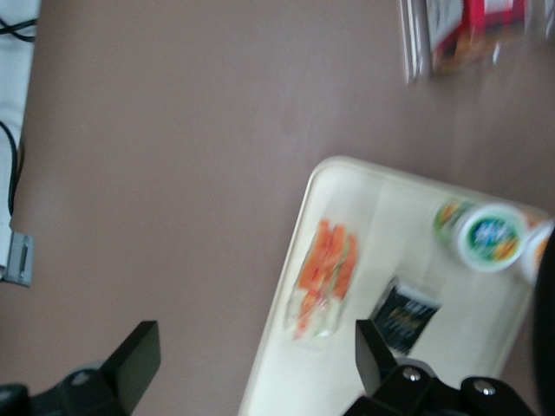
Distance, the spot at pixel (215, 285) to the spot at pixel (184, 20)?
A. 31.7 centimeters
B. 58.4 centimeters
A.
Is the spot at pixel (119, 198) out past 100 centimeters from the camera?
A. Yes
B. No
B.
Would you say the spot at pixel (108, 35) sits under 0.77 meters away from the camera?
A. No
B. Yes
B.
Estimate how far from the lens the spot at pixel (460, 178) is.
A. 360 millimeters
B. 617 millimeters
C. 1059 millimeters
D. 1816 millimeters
A.
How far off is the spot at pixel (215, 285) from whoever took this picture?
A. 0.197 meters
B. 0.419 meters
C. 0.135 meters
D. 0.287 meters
B.
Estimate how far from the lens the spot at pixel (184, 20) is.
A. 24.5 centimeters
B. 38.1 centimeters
B.
